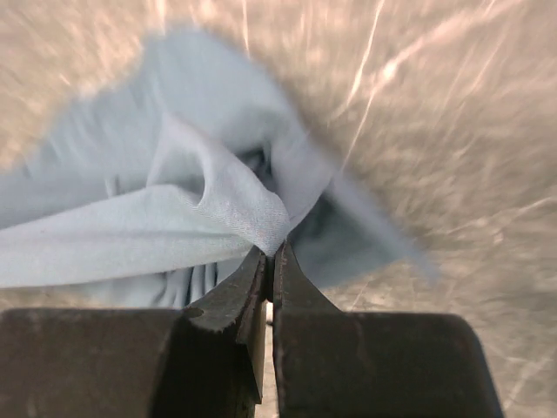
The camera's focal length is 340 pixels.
Which is nearest the camera out of point (529, 250) and point (43, 165)?
The nearer one is point (529, 250).
Is point (31, 211) nearer the camera than point (298, 278) is? Yes or no?
No.
Which is farther from the spot the photo was taken from, point (384, 378) or point (26, 129)?
Point (26, 129).
How far into the scene is point (520, 360), counting from the camera?
Close to 0.297 metres.
Could you tell me how far apart point (298, 278) and point (520, 360) really are?
Estimated: 0.305 metres.
